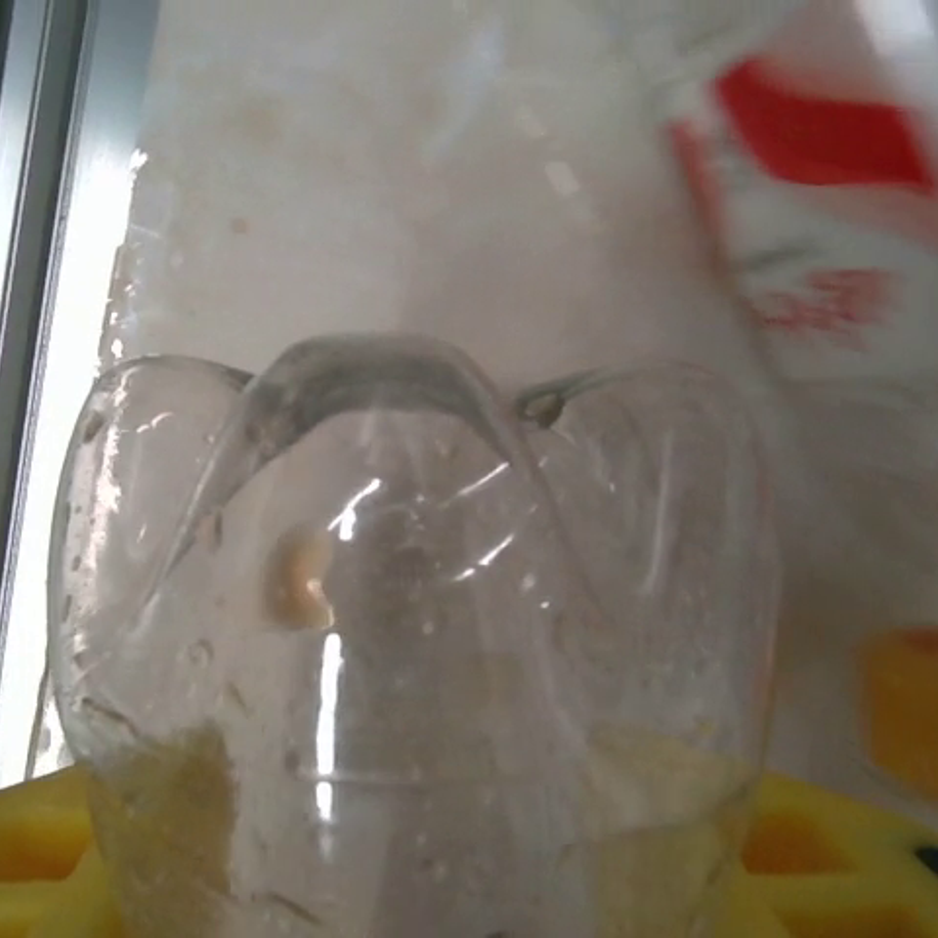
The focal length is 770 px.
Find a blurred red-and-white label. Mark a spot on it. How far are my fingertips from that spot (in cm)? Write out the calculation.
Where the fingertips would meet: at (408, 767), depth ≈ 9.3 cm
Blurred red-and-white label: at (813, 178), depth ≈ 9.8 cm
Forward = object depth − fingertip depth = 9.8 − 9.3 = 0.5 cm
Right of the fingertips ≈ 5.2 cm
Down from the fingertips ≈ -7.4 cm
Straight-line distance = √(forward² + right² + down²) = √(0.5² + 5.2² + (-7.4)²) = 9.1 cm
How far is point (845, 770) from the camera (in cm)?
14.7
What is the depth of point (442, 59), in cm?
13.6
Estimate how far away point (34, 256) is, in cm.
13.5
